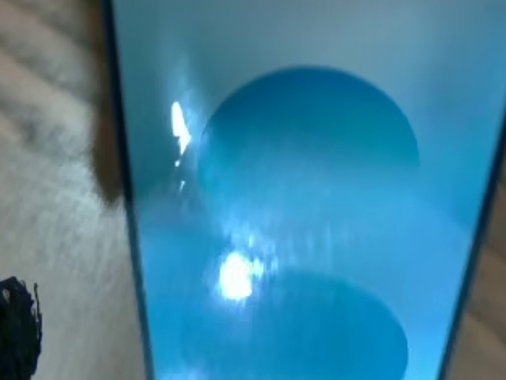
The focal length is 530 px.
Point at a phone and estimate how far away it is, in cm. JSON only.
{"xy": [322, 18], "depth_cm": 9.3}
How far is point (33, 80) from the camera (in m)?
0.106
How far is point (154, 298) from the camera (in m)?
0.123
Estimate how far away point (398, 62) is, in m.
0.096
